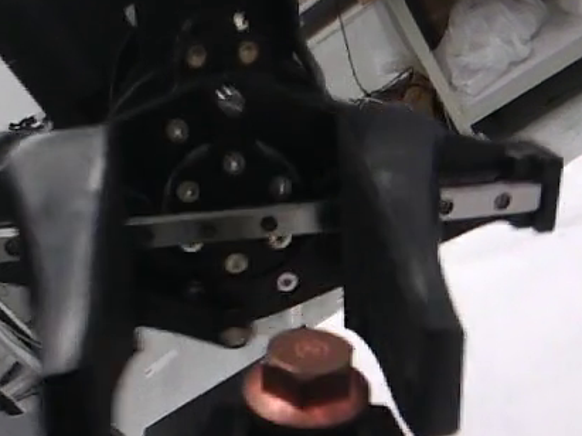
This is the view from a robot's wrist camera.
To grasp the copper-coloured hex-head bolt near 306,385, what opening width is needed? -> roughly 1.9 cm
